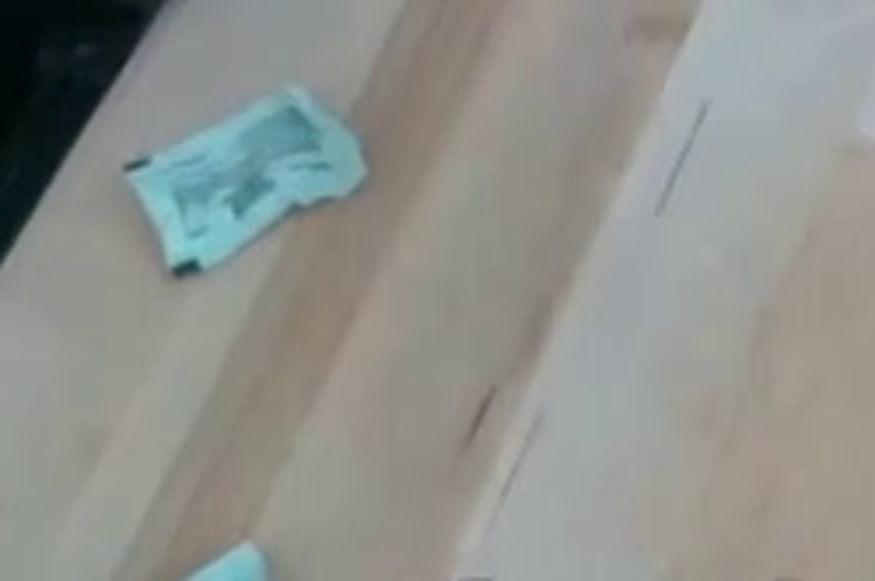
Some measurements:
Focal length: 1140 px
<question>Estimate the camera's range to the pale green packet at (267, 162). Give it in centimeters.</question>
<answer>Its depth is about 27.5 cm.</answer>
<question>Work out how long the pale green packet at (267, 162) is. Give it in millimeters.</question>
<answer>It comes to about 51 mm.</answer>
